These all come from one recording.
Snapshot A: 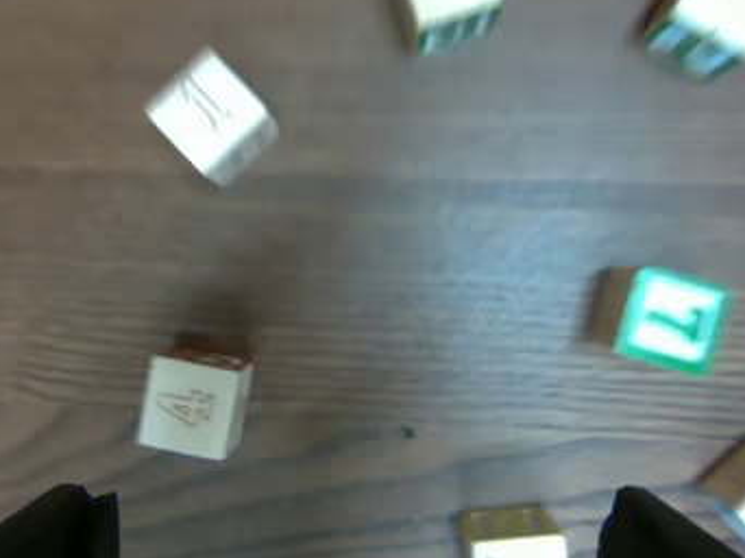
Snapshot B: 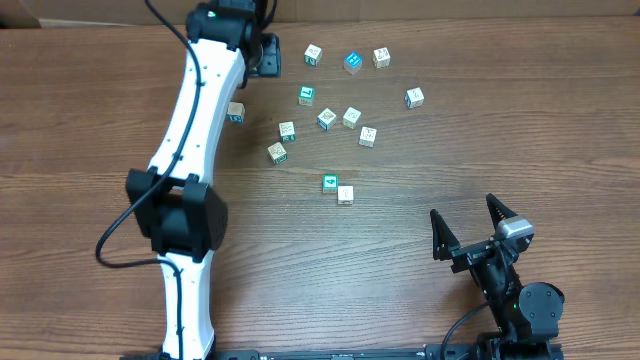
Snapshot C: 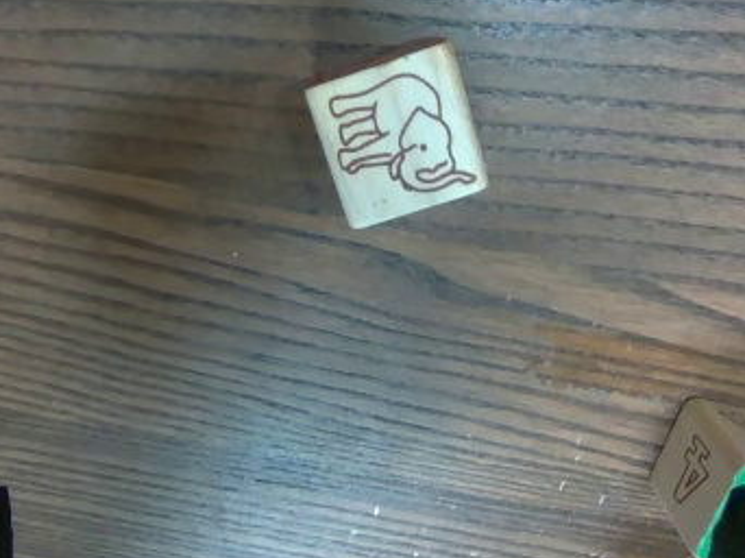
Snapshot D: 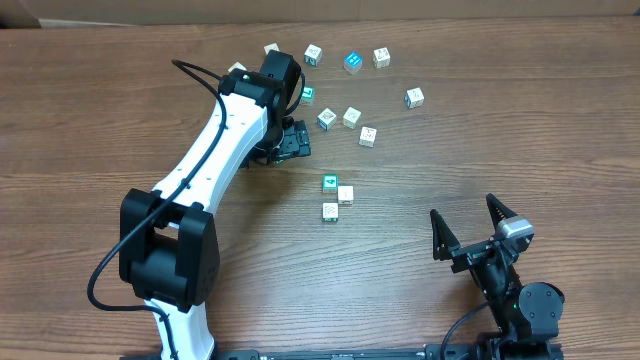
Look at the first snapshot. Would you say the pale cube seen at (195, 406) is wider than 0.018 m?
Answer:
Yes.
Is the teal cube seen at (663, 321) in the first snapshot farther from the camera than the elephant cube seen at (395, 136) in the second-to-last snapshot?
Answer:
Yes.
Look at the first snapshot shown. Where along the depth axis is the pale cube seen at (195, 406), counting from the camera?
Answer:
~0.233 m.
